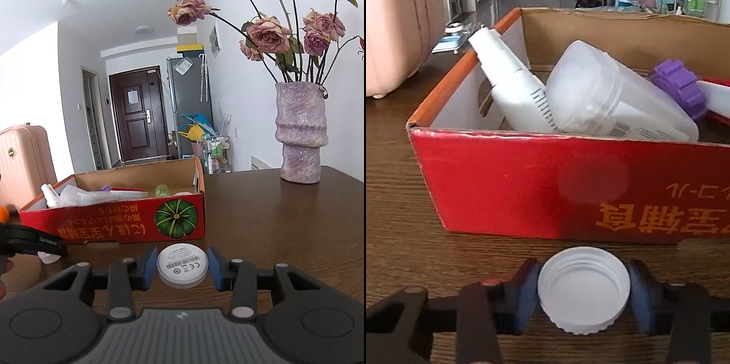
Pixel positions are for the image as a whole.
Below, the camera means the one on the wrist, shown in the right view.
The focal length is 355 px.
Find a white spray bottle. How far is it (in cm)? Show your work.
Position in the image: (511, 90)
Edges: (491, 96), (530, 71)
Span in pixels = sqrt((530 - 491)**2 + (96 - 71)**2) = 46 px
Actual span ~ 2.9 cm
Distance from the camera = focal length * actual span / span in pixels = 355 * 2.9 / 46 = 22.4 cm
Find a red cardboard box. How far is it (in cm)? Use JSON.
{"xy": [634, 193], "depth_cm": 15.8}
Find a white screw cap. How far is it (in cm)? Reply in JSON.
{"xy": [584, 294], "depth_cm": 14.2}
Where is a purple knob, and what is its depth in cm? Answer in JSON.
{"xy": [679, 87], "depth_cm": 23.8}
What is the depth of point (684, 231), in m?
0.176
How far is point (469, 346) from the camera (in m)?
0.068
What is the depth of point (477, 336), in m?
0.072
